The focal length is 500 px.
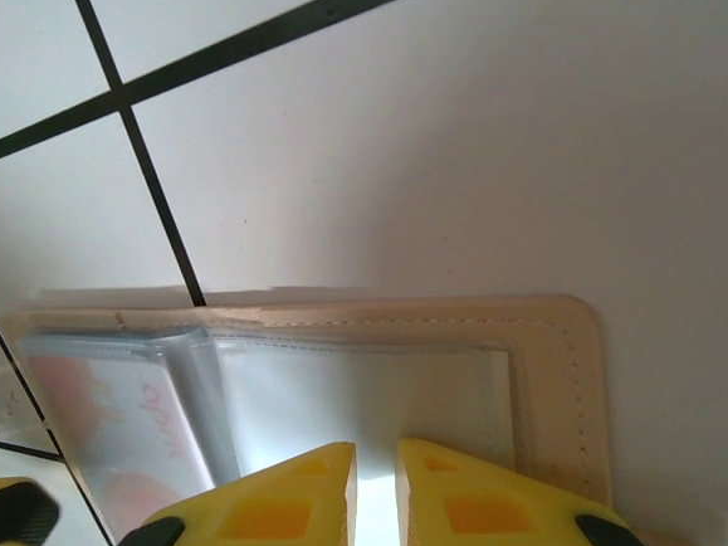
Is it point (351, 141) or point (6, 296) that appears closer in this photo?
point (351, 141)

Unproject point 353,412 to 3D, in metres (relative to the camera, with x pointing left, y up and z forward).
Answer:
(0.002, -0.027, 0.095)

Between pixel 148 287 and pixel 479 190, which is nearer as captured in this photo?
pixel 479 190

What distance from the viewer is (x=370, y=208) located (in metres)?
0.079

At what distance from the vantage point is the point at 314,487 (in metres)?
0.071

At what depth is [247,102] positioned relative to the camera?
8.2 centimetres

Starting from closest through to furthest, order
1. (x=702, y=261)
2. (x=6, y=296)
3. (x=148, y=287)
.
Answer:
(x=702, y=261)
(x=148, y=287)
(x=6, y=296)

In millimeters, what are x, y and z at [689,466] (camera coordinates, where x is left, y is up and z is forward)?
(-47, -28, 71)

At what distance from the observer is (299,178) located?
0.083 m

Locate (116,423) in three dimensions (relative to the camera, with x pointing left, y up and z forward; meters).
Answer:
(0.062, -0.038, 0.124)

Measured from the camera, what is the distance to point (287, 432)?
106 millimetres

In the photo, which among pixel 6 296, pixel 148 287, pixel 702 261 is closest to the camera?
pixel 702 261

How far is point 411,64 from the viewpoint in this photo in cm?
6.7

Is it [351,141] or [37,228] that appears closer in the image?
[351,141]

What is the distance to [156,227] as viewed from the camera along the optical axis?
0.340 feet

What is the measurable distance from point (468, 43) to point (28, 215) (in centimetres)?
11.7

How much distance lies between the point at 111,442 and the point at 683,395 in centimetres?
13.2

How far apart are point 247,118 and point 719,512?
94mm

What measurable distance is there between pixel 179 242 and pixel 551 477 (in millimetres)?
83

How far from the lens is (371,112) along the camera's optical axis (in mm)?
73

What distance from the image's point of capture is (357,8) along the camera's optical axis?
6.8 cm

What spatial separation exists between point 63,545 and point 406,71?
0.249m

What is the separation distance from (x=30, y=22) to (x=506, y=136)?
95mm
